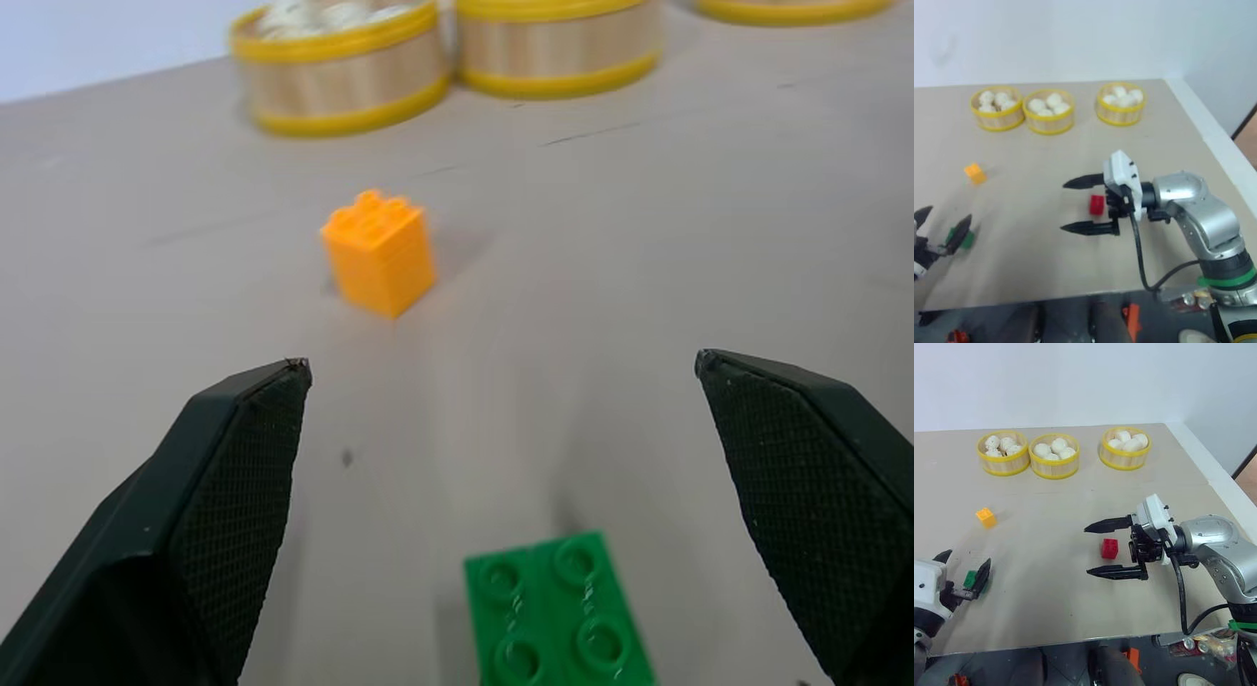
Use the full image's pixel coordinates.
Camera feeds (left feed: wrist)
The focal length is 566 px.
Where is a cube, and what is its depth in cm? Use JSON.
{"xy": [555, 608], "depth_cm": 10.5}
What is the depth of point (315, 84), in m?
0.35
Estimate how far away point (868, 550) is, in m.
0.06
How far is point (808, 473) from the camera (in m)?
0.07
